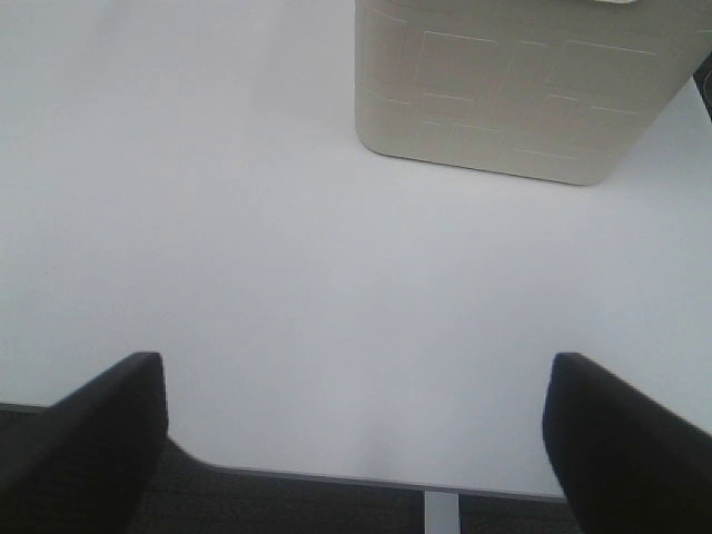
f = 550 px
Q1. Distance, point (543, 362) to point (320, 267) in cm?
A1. 16.8 cm

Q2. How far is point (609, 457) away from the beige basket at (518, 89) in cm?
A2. 30.9 cm

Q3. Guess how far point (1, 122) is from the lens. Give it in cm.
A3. 45.4 cm

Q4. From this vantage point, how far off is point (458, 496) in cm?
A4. 32.8 cm

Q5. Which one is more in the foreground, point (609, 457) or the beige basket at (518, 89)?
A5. Point (609, 457)

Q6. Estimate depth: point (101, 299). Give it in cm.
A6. 38.4 cm

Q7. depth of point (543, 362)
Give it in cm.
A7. 37.7 cm

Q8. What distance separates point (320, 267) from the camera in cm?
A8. 41.2 cm

